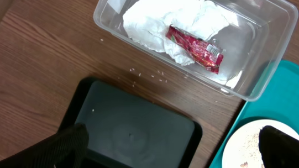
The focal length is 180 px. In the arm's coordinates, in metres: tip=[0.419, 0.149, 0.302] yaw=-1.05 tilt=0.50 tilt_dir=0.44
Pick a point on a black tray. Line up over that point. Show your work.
Black tray: at (130, 130)
Going straight down, the gripper lands at: (168, 90)
Error right in the picture: about -0.082 m
Error up in the picture: about -0.089 m
Picture right, in the arm's axes = (cos(yaw), sin(yaw)) = (cos(-1.05), sin(-1.05)) = (0.498, -0.867)
Picture up, in the arm's axes = (-sin(yaw), cos(yaw)) = (0.867, 0.498)
Move = error right * picture right + error up * picture up = -0.082 * (0.498, -0.867) + (-0.089) * (0.867, 0.498) = (-0.118, 0.027) m
New position = tip + move = (0.419, 0.149) + (-0.118, 0.027) = (0.301, 0.176) m
Length of the move = sqrt((-0.118)^2 + 0.027^2) = 0.121 m
Lined up to begin with (within 0.02 m)? 0.121 >= 0.02, so no
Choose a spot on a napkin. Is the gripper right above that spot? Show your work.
Napkin: at (163, 21)
Going straight down, the gripper lands at: (168, 90)
Error right in the picture: about -0.012 m
Error up in the picture: about 0.145 m
Picture right, in the arm's axes = (cos(yaw), sin(yaw)) = (cos(-1.05), sin(-1.05)) = (0.498, -0.867)
Picture up, in the arm's axes = (-sin(yaw), cos(yaw)) = (0.867, 0.498)
Move = error right * picture right + error up * picture up = -0.012 * (0.498, -0.867) + 0.145 * (0.867, 0.498) = (0.120, 0.083) m
New position = tip + move = (0.419, 0.149) + (0.120, 0.083) = (0.539, 0.232) m
Length of the move = sqrt(0.120^2 + 0.083^2) = 0.146 m
Lined up (within 0.02 m)? 0.146 >= 0.02, so no
